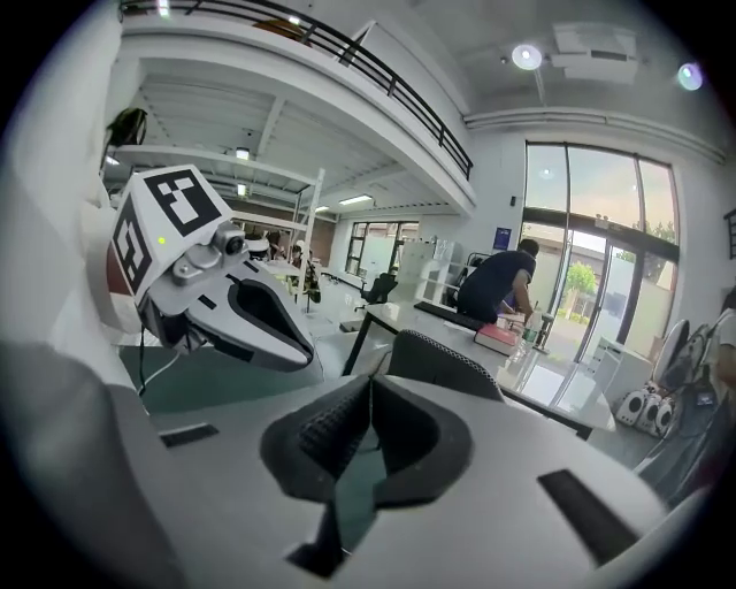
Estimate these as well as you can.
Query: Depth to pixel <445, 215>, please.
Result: 401.4 cm.
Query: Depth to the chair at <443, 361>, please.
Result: 41.2 cm.
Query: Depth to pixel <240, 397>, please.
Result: 89.1 cm.
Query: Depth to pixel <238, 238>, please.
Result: 12.5 cm.
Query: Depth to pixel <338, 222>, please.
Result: 633.4 cm.
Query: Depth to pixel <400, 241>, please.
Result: 527.7 cm.
